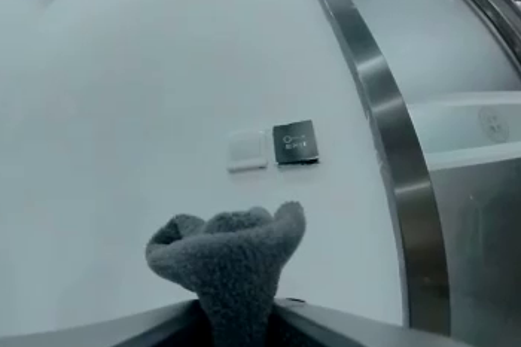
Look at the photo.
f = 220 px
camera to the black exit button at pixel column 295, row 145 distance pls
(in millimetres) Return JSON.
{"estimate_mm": 424}
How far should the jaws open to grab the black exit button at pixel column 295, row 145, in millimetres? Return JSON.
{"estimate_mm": 81}
